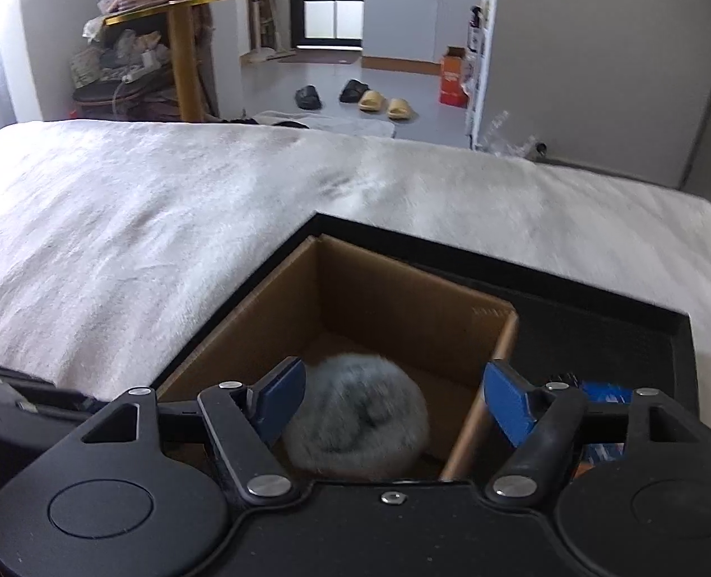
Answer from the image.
- the box at pixel [410, 310] observed depth: 277 millimetres.
- the point at [327, 205] vs the point at [90, 313] nearer: The point at [90, 313].
- the box at pixel [410, 310] → the tray at pixel [634, 327] length: 229 millimetres.
- distance from camera to the tray at pixel [634, 327]: 326 millimetres.
